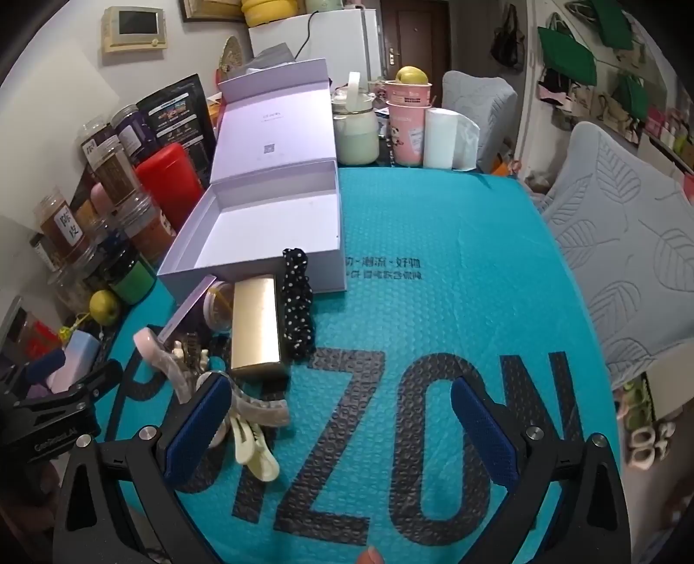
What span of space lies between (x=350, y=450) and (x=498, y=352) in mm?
166

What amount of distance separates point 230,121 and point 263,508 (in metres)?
0.60

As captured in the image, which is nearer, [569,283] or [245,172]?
[569,283]

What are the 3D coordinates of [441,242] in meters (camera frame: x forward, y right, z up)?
(0.327, 0.130, 0.070)

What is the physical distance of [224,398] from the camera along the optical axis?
0.10 metres

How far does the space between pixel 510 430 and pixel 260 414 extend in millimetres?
175

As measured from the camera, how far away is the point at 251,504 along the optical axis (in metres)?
0.16

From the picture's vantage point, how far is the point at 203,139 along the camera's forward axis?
415 millimetres

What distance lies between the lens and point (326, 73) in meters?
0.40

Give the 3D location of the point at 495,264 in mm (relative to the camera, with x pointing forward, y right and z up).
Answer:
(294, 194, 40)

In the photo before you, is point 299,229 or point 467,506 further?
point 299,229

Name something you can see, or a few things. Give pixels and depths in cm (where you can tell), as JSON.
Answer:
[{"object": "dotted hair band", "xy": [297, 303]}, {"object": "gold box", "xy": [256, 329], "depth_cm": 22.8}, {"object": "hair clips", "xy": [243, 411], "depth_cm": 18.3}, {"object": "white pot", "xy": [356, 126], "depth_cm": 42.2}, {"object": "small round jar", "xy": [218, 306], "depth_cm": 25.3}]

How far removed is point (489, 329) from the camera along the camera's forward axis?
0.24m

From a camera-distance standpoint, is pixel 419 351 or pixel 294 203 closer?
pixel 419 351

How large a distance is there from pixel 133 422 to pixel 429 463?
11.95 inches

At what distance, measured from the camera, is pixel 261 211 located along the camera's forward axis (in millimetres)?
414

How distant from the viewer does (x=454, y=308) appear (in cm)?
26.4

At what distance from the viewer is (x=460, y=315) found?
0.26 metres
